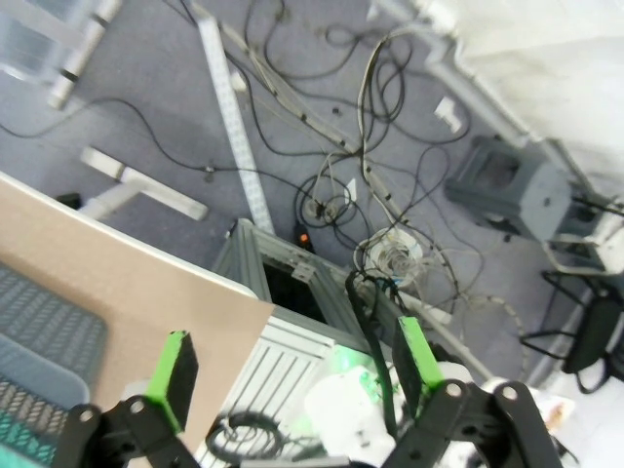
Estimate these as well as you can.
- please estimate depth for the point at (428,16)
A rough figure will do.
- roughly 1.07 metres
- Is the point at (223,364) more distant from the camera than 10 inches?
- yes
